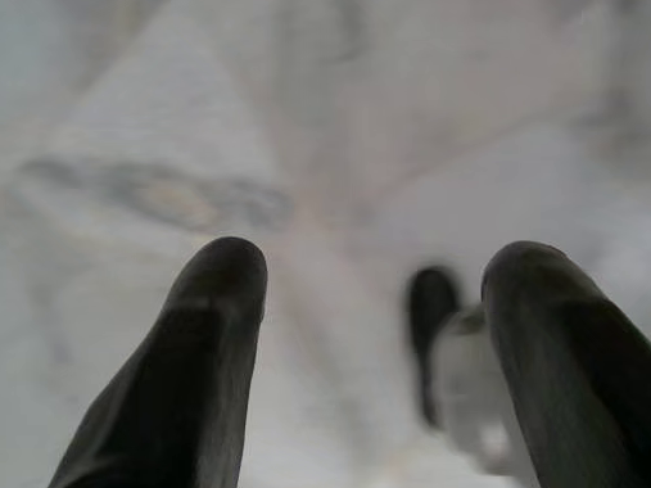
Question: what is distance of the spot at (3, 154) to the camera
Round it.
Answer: about 80 cm

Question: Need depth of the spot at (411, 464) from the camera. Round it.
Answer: about 62 cm

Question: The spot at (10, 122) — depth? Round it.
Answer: about 80 cm

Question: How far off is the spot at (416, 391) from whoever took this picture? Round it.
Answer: about 62 cm

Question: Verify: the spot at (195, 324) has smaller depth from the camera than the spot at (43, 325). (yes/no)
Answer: yes

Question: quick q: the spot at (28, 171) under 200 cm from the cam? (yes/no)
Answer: yes

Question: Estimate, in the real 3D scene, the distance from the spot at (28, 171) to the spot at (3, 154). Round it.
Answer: about 6 cm

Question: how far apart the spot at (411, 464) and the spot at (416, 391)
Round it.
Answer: about 9 cm

